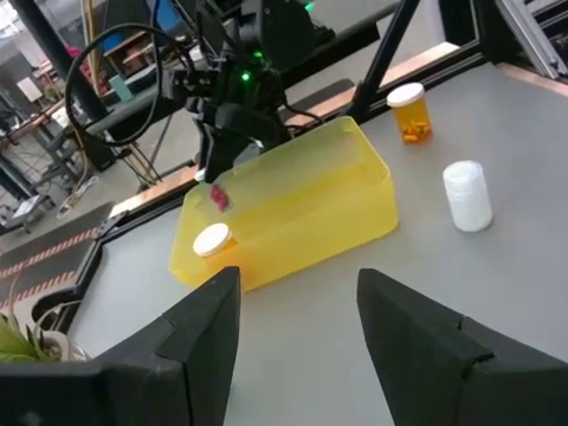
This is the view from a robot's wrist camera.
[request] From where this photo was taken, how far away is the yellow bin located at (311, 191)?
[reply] 52.2 cm or so.
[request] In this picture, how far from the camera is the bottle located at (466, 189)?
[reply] I'd estimate 32.7 cm.
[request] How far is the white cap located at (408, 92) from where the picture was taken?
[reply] Somewhere near 48.1 cm.
